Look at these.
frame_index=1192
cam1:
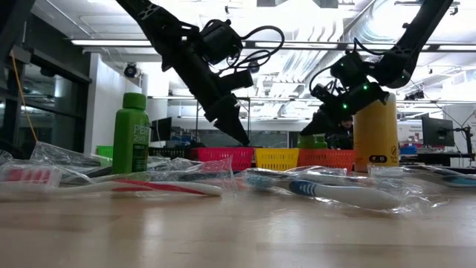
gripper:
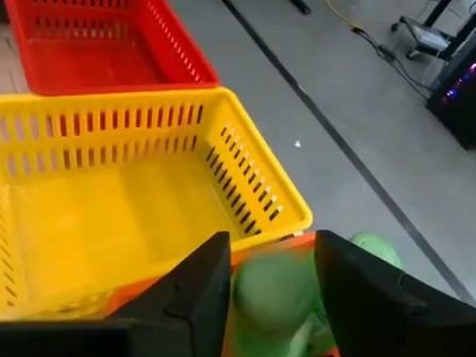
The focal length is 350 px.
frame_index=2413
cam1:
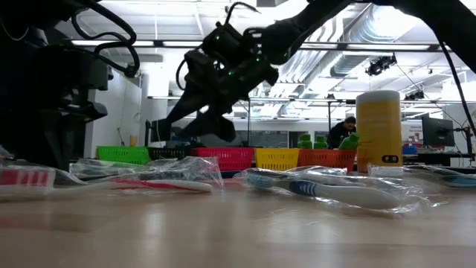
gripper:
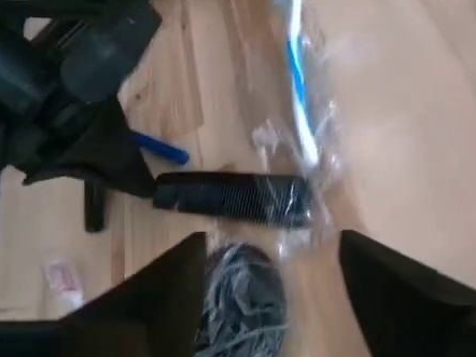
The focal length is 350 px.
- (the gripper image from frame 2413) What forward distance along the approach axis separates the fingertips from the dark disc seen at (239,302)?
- Estimated 0.042 m.
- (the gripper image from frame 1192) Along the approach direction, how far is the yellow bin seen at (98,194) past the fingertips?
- It's 0.104 m.
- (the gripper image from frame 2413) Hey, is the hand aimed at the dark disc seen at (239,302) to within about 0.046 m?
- Nope.
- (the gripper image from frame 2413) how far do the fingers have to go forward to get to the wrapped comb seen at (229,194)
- It's 0.104 m.
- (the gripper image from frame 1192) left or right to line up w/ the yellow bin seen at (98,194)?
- Left, judging by the image.
